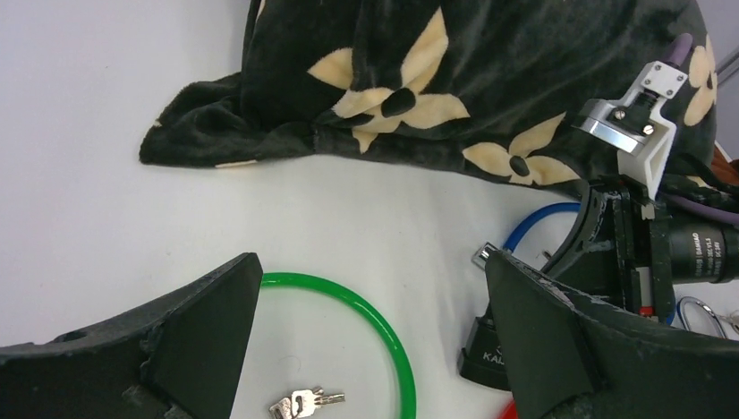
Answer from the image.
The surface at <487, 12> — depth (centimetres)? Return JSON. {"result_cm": 35.3}
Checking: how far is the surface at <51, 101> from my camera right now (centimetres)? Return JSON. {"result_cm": 36.7}
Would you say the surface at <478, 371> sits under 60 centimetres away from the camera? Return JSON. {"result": true}
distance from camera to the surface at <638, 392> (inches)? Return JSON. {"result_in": 2.4}
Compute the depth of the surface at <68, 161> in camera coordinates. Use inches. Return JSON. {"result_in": 13.3}
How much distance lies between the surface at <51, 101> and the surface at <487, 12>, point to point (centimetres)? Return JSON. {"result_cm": 41.5}
